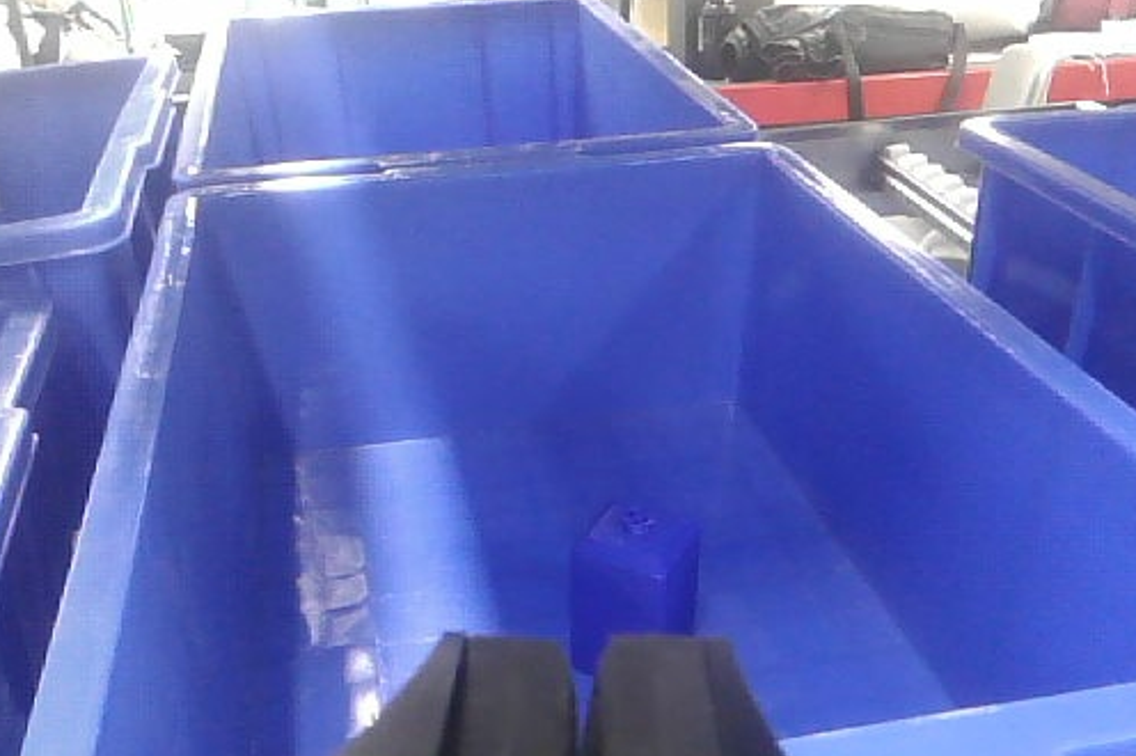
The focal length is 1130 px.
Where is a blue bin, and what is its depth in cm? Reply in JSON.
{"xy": [369, 88], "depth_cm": 105.9}
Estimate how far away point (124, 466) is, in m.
0.38
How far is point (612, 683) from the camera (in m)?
0.11
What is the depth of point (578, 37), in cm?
106.3
